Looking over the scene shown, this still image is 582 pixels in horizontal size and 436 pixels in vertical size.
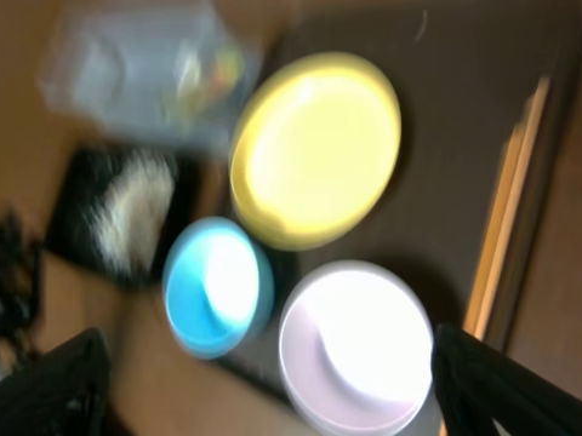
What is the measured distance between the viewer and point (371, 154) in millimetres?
373

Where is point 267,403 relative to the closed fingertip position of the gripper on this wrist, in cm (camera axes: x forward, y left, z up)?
(27.1, 1.5, -13.9)

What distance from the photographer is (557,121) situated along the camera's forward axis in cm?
30.5

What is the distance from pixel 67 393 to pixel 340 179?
0.34 meters

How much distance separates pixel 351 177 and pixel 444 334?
0.972ft

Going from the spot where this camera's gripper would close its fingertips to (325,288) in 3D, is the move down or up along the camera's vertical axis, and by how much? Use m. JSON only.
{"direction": "down", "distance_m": 0.023}

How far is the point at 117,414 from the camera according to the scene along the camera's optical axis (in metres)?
0.46

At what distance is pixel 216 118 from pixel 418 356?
324mm

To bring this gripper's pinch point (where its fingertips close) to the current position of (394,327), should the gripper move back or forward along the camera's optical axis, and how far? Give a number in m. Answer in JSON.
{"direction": "forward", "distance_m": 0.221}

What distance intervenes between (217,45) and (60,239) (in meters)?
0.40

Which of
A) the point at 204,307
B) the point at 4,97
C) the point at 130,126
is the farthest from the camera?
the point at 4,97

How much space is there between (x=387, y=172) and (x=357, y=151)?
4.6 centimetres

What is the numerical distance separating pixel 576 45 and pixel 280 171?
266 millimetres

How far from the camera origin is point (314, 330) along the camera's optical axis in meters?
0.34

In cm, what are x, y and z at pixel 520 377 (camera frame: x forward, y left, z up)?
(7.1, -4.0, -2.8)

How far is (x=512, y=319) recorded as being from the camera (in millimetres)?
290

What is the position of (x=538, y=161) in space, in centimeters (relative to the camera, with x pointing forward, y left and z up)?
(30.2, -18.3, 4.2)

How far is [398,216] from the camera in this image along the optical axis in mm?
349

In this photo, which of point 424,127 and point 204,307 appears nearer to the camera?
point 424,127

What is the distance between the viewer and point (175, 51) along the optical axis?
1.773 feet

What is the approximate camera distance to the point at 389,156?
1.157 ft

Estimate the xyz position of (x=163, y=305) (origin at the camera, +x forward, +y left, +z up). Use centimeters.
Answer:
(46.6, 15.5, -10.6)

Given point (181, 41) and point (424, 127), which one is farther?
point (181, 41)

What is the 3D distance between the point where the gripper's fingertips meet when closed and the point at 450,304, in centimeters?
25.4

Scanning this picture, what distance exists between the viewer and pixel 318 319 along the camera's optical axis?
33.8cm

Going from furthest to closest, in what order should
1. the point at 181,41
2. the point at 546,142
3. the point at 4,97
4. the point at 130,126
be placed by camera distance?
the point at 4,97, the point at 130,126, the point at 181,41, the point at 546,142
